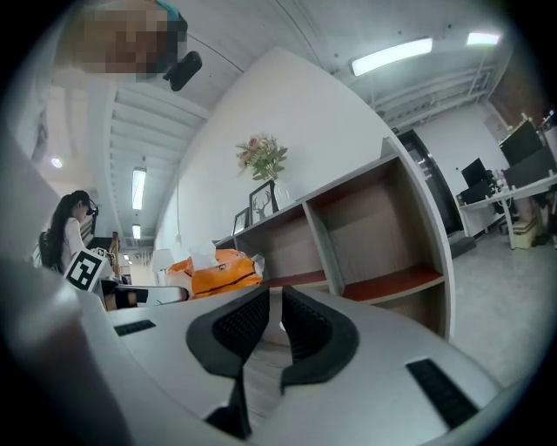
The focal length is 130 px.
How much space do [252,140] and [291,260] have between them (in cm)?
45.7

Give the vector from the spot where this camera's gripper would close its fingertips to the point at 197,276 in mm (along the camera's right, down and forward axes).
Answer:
(-106, 25, 55)

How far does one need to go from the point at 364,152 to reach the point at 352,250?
32.5 centimetres

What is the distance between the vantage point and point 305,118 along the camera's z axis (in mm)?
499

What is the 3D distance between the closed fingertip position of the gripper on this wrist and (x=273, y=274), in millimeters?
480

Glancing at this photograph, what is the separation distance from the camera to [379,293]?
9.66 inches

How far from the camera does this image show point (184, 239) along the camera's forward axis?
128.0cm

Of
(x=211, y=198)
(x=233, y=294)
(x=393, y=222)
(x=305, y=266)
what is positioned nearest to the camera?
(x=233, y=294)

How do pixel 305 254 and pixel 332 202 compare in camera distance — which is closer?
pixel 332 202

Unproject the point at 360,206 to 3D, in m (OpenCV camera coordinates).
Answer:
(0.258, -0.046, 0.371)

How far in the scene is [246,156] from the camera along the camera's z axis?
1.420ft

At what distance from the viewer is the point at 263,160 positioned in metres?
0.43

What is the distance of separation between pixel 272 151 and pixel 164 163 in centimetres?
233.0

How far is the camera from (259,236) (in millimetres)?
581

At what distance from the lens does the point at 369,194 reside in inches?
13.99

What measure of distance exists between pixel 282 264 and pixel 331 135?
0.55 meters

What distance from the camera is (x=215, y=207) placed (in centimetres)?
88.1

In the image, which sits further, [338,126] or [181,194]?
[181,194]

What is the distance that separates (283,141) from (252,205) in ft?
1.10

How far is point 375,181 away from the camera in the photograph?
1.052 ft

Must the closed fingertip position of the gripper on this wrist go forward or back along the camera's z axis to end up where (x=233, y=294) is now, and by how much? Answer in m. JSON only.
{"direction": "back", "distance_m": 0.022}

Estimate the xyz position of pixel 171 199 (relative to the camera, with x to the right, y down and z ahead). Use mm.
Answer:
(-1834, -386, 1873)

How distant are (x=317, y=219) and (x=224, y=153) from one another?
879 millimetres

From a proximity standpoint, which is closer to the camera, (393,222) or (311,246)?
(393,222)

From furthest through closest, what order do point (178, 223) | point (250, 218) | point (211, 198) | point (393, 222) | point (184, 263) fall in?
1. point (178, 223)
2. point (211, 198)
3. point (250, 218)
4. point (393, 222)
5. point (184, 263)

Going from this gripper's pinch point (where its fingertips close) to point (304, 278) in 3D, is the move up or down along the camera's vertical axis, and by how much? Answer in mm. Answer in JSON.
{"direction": "down", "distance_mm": 131}

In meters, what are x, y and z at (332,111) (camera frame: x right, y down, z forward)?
(0.223, -0.457, 0.426)
